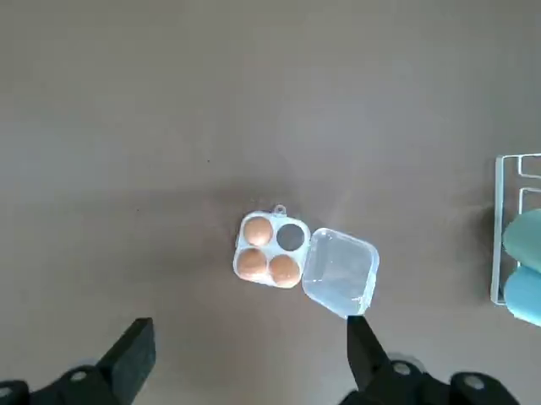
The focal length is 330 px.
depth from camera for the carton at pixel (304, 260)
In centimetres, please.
45.7
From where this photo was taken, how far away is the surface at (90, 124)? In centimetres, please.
49.0
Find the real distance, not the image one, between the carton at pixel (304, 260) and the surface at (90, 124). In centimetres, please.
37.8
